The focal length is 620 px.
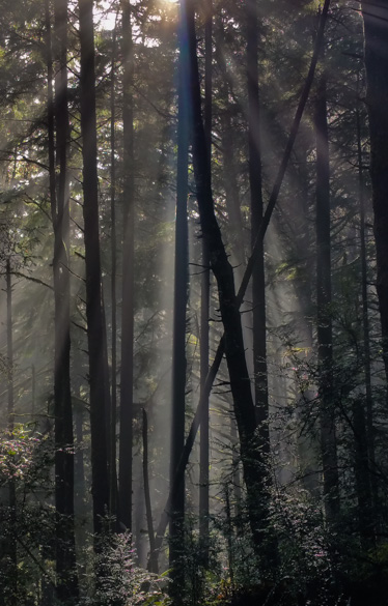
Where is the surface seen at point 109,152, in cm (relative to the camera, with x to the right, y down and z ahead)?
(-262, -460, 1944)

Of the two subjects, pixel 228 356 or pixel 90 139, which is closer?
pixel 228 356

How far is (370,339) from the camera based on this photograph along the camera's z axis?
290 inches

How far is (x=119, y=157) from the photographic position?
1873cm

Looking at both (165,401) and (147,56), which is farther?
(165,401)

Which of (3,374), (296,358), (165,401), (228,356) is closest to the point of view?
(296,358)

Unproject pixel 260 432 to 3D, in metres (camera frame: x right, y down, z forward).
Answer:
(0.88, 1.72, 8.08)

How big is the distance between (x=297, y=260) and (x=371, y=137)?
792 centimetres

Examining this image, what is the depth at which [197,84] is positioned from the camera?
10376mm

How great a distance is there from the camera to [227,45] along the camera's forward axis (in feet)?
56.3

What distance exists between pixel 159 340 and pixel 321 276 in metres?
14.0

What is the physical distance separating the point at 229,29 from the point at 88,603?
1444 cm

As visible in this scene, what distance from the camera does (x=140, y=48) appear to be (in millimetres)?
17589

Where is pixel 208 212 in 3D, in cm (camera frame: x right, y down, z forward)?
(21, -141, 995)

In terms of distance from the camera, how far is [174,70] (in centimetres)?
1831

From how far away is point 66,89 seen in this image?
1463 cm

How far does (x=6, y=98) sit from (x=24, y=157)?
1.47 m

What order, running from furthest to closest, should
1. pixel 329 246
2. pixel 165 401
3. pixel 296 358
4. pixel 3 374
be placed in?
pixel 165 401 → pixel 329 246 → pixel 3 374 → pixel 296 358

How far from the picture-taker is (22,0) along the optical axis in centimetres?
1551

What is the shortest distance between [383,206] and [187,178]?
7.63 meters

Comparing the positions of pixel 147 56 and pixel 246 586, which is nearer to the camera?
pixel 246 586

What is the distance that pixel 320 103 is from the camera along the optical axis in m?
17.1

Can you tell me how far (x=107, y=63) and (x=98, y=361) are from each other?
7.63m
